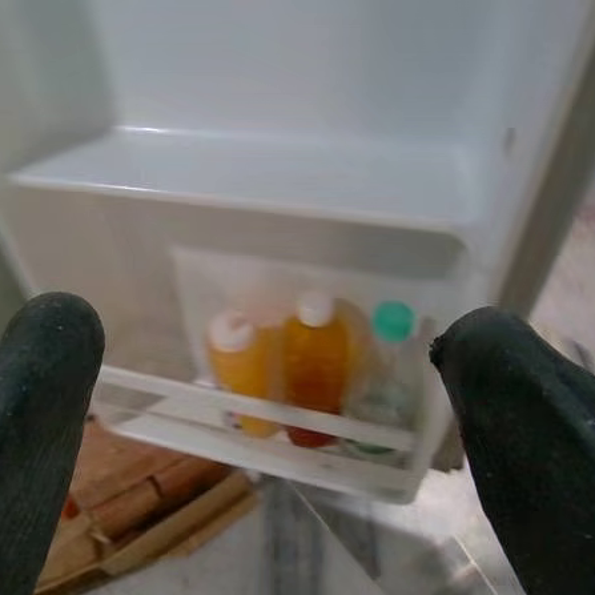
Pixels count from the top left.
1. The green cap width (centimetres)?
Around 2.9 cm.
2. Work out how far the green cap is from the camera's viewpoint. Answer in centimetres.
Around 38.4 cm.
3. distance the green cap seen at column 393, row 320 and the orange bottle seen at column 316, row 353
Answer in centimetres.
Around 7.4 cm.
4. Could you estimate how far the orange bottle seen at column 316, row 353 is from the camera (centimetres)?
Around 43.3 cm.
